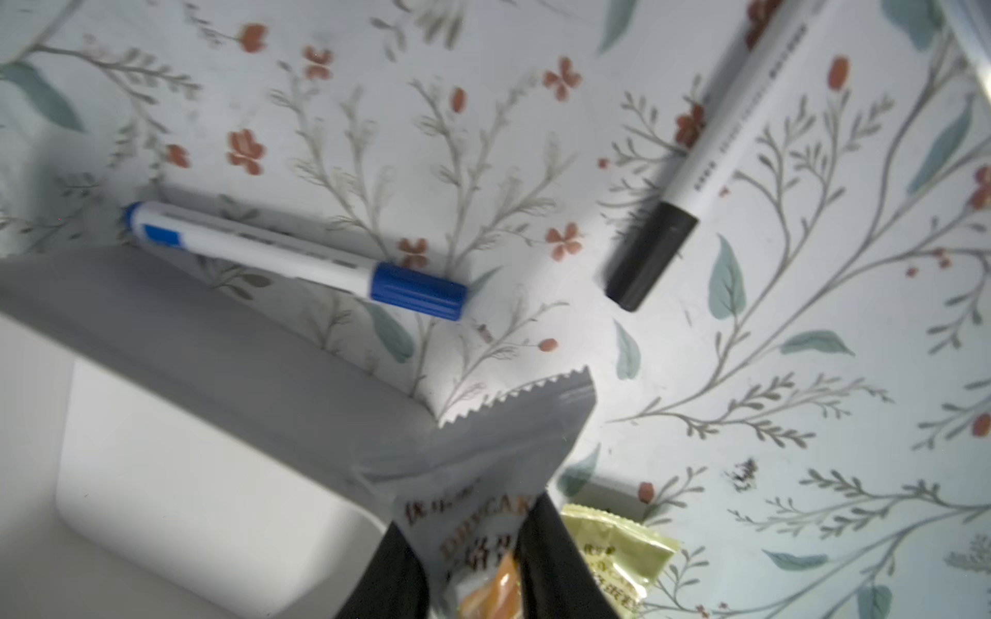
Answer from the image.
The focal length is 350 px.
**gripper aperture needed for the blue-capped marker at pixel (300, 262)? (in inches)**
0.6

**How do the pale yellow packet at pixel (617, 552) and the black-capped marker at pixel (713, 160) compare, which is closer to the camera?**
black-capped marker

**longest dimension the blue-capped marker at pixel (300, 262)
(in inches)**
5.6

